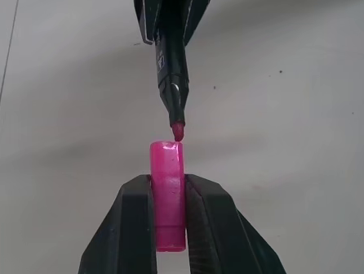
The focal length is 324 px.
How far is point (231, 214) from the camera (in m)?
0.072
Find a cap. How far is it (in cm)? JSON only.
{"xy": [167, 194], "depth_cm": 9.5}
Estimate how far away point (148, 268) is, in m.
0.060
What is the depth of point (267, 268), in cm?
6.3
